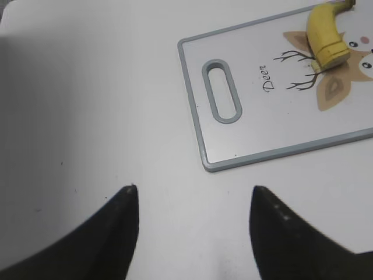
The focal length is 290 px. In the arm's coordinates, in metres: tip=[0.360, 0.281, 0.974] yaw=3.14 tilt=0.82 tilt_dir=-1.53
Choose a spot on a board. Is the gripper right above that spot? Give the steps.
Board: pixel (250, 134)
Where the gripper would land: (199, 248)
Offset right in the image ~ 0.065 m
Offset up in the image ~ 0.132 m
Image right, in the arm's axes = (cos(yaw), sin(yaw)) = (cos(3.14), sin(3.14)) = (-1.000, 0.002)
Image up, in the arm's axes = (-sin(yaw), cos(yaw)) = (-0.002, -1.000)
Move = offset right * image right + offset up * image up = 0.065 * (-1.000, 0.002) + 0.132 * (-0.002, -1.000) = (-0.065, -0.132) m
Goal = tip + move = (0.360, 0.281) + (-0.065, -0.132) = (0.295, 0.149) m
Distance to move = sqrt((-0.065)**2 + (-0.132)**2) = 0.147 m
Lined up (within 0.02 m)? 0.147 >= 0.02, so no
